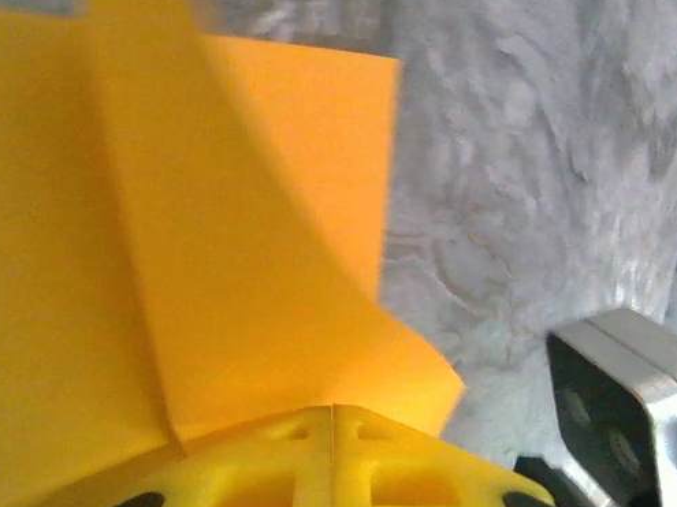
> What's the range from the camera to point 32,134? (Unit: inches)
2.4
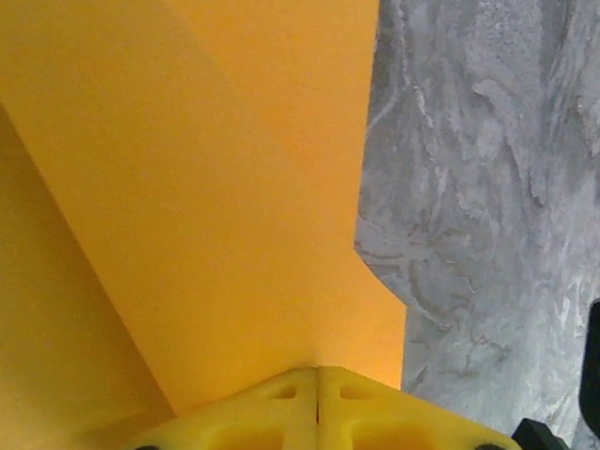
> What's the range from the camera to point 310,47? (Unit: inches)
3.6
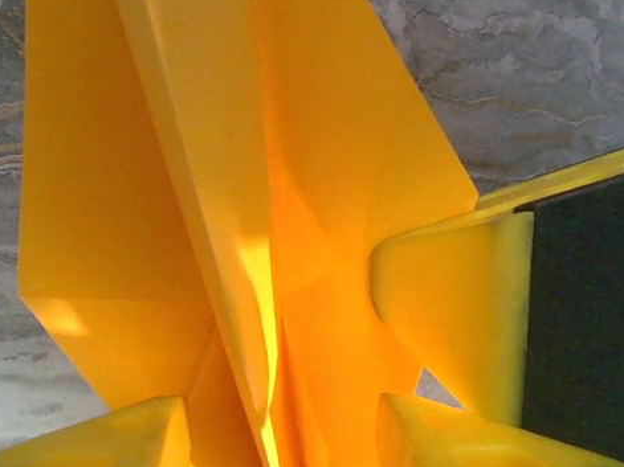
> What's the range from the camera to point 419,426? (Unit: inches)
3.0
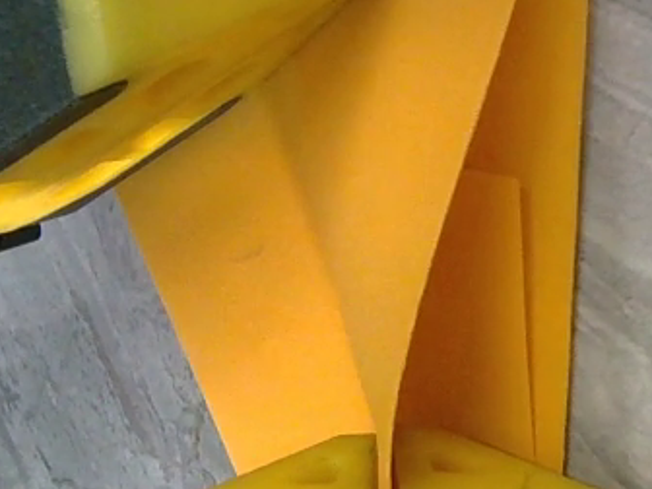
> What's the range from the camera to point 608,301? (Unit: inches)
2.9
